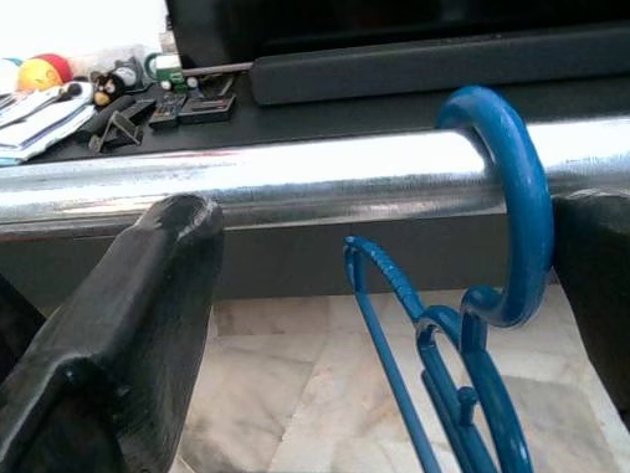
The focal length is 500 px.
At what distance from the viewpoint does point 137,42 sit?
1.142 metres

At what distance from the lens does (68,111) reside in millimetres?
949

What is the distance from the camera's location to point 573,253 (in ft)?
0.299

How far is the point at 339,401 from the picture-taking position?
104.1 centimetres

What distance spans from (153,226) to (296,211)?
0.033 metres

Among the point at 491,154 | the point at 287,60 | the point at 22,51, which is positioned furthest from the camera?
the point at 22,51

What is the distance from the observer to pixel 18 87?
3.585 feet

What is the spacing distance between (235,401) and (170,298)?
1.066 meters

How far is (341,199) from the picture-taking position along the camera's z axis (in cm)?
10.6

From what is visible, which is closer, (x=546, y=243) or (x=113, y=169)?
(x=546, y=243)

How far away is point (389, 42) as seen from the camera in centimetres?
95.9

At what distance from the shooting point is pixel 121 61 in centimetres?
115.2

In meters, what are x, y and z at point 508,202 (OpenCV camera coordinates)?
(0.034, -0.006, 0.088)

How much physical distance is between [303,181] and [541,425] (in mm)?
1013

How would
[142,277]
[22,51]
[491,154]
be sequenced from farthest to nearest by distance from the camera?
[22,51] > [491,154] > [142,277]

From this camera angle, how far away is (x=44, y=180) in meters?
0.114

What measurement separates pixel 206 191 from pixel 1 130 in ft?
3.124

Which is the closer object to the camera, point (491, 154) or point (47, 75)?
point (491, 154)

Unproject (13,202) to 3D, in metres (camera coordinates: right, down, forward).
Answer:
(-0.070, -0.008, 0.115)

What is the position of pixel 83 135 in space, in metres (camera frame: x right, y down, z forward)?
(-0.414, -0.181, 0.895)

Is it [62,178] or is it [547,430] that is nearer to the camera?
[62,178]

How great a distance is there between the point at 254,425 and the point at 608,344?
1017mm

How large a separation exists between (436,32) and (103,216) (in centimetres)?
96.3
